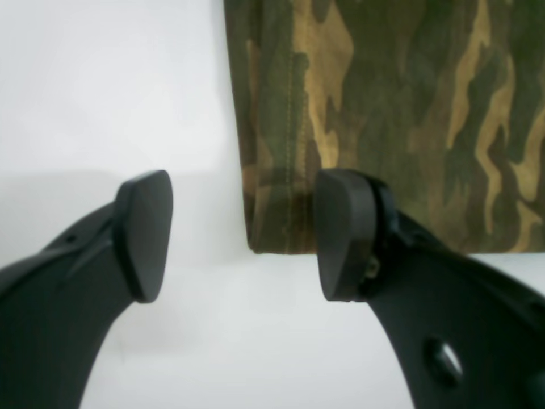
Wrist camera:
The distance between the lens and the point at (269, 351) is 14.4 centimeters.
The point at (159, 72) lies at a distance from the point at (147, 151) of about 3.6 centimeters.
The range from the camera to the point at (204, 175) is 14.1 centimeters.
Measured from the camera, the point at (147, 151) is 14.2 centimeters away.
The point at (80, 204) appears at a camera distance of 14.6 centimeters.
